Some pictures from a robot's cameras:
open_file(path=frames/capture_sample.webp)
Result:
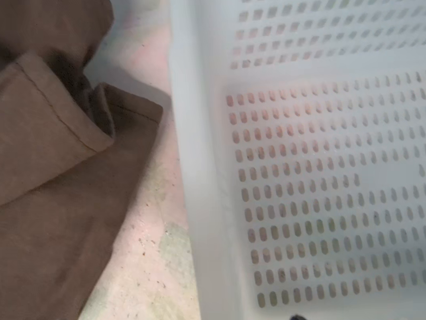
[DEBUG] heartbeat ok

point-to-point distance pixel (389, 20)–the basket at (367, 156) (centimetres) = 10
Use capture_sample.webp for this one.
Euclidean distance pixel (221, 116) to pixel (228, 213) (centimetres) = 8
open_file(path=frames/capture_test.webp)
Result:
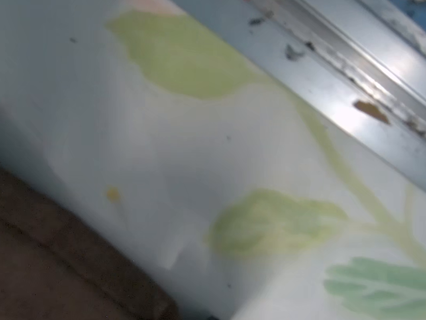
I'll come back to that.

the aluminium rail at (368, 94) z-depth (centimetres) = 11
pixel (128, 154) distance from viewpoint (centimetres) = 8
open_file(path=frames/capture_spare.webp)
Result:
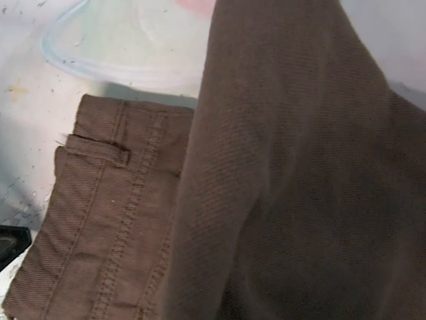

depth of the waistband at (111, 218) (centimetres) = 20
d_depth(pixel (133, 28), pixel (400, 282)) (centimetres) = 6
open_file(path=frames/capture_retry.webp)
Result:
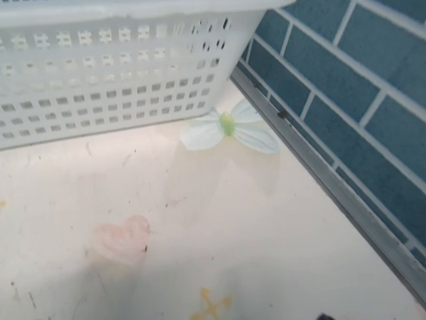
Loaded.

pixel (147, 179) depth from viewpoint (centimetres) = 20
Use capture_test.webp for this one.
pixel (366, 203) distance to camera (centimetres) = 9
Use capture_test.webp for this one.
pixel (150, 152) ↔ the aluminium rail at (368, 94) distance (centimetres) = 8
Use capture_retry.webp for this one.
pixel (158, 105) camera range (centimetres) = 21
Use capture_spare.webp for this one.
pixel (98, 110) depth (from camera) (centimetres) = 22
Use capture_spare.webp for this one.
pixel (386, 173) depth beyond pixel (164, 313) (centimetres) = 14
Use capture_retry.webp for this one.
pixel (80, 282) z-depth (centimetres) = 14
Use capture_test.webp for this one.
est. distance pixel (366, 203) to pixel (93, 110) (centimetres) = 9
